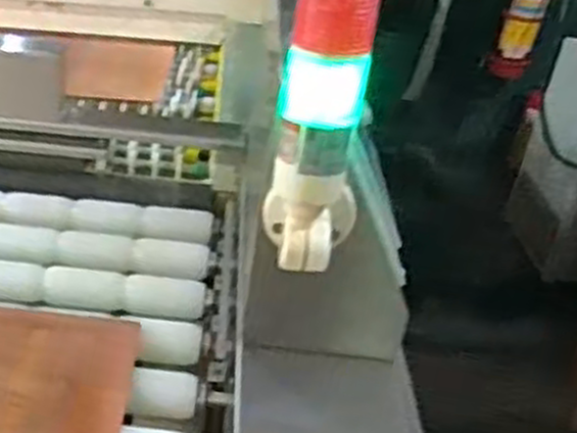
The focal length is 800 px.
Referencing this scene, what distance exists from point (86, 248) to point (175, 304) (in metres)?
0.14

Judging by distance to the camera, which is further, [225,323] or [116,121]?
[116,121]

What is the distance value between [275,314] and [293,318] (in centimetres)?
1.7

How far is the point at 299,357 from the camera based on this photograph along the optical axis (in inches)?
28.19

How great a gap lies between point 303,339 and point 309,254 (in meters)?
0.15

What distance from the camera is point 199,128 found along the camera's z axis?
128.9 cm

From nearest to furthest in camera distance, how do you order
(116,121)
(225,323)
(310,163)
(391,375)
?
(310,163), (391,375), (225,323), (116,121)

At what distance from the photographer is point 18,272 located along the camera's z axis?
34.15 inches

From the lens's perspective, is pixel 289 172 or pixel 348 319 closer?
pixel 289 172

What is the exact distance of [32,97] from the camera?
1035mm

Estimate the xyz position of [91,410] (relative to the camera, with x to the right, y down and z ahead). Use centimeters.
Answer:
(-16.9, 16.7, 67.0)

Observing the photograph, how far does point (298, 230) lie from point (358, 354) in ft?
0.56

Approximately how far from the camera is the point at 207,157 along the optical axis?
47.31 inches

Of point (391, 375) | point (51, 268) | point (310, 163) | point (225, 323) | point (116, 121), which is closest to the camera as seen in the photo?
point (310, 163)

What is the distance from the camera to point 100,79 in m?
1.43

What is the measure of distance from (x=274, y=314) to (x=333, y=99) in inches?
9.50

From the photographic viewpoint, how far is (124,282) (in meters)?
0.87

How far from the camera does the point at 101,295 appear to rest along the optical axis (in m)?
0.86

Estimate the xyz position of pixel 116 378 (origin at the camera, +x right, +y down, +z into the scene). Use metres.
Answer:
(-0.155, 0.147, 0.709)

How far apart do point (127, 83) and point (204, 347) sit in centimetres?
74.7

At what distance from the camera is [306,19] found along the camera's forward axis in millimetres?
524

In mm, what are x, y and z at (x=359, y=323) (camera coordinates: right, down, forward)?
(61, 93, 706)

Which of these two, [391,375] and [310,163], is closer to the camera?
[310,163]
